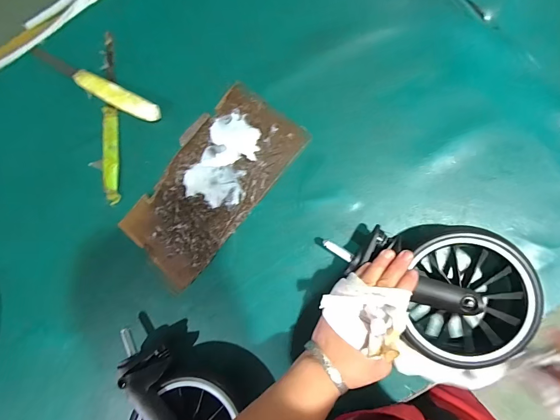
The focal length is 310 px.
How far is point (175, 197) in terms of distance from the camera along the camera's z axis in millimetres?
489

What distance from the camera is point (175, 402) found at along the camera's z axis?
409 millimetres

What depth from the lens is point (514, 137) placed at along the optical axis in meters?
0.428

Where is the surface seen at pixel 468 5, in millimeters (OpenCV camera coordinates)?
(272, -294, 454)

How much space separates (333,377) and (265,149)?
0.315 m

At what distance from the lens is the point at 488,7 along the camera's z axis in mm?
448

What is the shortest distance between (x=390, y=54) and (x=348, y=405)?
0.492 m

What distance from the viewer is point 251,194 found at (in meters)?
0.474

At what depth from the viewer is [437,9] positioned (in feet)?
1.508

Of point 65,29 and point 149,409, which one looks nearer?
point 149,409

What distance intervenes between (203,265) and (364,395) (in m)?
0.285

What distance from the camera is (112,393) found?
18.85 inches

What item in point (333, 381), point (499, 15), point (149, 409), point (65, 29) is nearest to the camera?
point (333, 381)

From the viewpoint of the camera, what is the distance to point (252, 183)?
47.6 cm

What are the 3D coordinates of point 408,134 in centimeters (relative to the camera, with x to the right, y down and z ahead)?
(18.2, -10.6, 44.6)

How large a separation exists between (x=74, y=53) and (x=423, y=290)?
663 mm

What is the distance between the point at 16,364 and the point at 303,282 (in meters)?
0.475

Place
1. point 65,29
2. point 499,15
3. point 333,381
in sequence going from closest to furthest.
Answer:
point 333,381
point 499,15
point 65,29

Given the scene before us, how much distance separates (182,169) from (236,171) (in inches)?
3.49

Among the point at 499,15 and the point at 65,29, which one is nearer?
the point at 499,15

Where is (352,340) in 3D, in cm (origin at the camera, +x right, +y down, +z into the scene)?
(8.0, 14.5, 35.0)

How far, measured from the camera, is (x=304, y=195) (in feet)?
1.542

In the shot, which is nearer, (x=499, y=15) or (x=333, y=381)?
(x=333, y=381)
